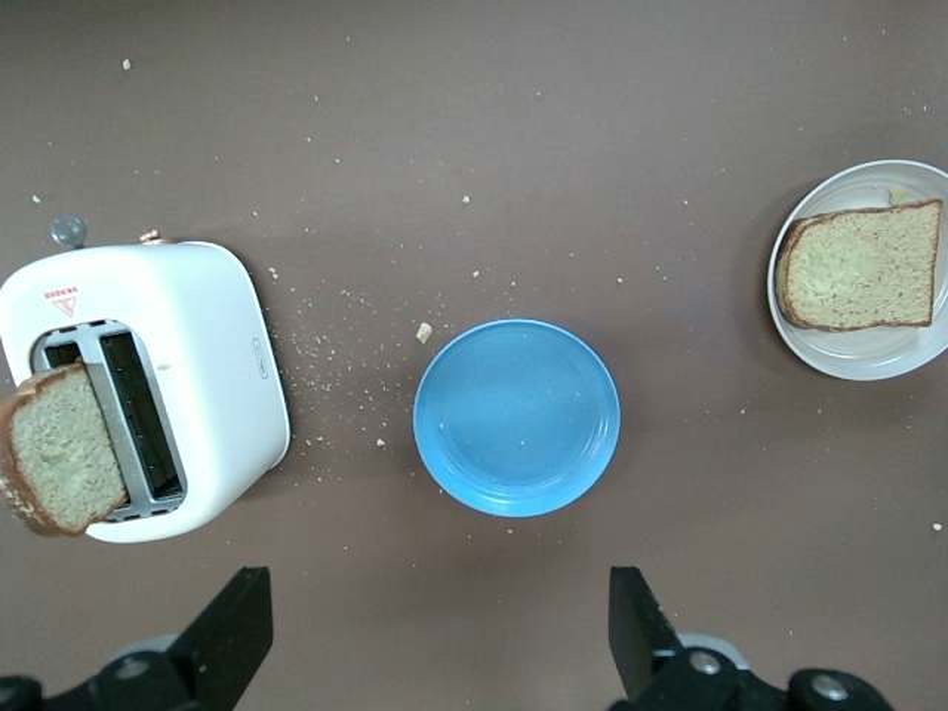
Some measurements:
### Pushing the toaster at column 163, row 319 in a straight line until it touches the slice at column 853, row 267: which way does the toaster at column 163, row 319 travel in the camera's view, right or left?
Right

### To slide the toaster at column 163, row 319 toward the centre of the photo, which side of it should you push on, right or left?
Left

